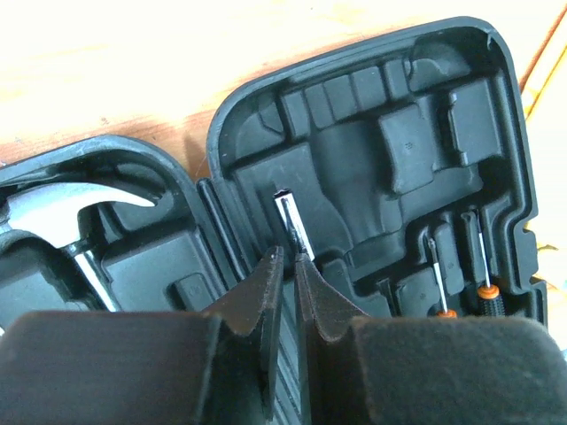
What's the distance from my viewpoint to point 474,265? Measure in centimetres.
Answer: 18.7 centimetres
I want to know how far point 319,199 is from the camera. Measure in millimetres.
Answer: 165 millimetres
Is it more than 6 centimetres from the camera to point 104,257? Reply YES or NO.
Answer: YES
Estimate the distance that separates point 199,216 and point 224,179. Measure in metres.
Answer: 0.018 metres
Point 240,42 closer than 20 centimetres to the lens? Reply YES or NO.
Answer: YES
